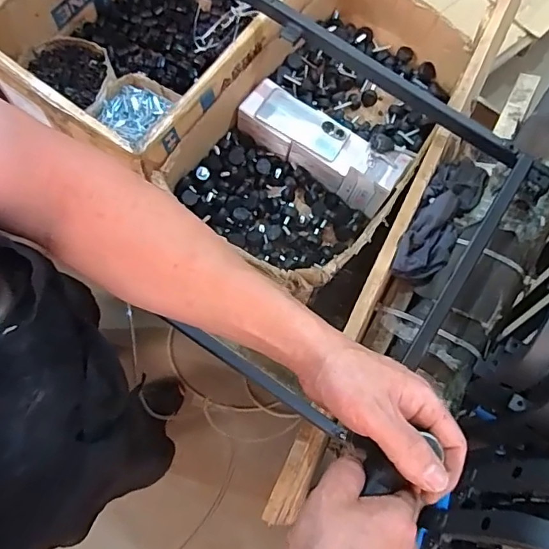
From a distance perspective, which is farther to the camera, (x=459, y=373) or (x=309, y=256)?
(x=309, y=256)

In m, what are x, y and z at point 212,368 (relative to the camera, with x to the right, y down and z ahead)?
(-0.183, 0.279, 1.438)

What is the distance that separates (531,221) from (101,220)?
2.025 ft

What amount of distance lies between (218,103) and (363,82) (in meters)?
0.328

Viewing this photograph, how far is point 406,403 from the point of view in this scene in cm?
37.5

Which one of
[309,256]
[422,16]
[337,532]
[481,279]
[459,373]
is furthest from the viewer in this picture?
[422,16]

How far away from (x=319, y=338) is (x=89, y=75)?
717 mm

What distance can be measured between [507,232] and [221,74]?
50.0 cm

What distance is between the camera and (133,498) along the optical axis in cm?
137.9

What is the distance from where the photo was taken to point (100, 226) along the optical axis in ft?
1.221

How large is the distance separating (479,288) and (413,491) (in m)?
0.390

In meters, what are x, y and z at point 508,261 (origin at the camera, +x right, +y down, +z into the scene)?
(0.335, -0.019, 0.695)

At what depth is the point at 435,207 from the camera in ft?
2.384

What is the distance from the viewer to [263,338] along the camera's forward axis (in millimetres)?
401

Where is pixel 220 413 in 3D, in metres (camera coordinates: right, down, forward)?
(-0.159, 0.410, 1.425)

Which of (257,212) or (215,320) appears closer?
(215,320)

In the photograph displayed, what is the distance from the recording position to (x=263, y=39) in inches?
31.67

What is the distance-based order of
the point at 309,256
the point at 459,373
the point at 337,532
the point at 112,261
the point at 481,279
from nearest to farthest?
the point at 337,532 → the point at 112,261 → the point at 459,373 → the point at 481,279 → the point at 309,256

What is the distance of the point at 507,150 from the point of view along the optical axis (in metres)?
0.715

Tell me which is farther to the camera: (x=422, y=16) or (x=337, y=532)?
(x=422, y=16)

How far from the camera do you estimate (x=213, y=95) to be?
2.563 feet

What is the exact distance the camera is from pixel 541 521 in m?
0.455

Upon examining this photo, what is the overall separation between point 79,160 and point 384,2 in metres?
0.778
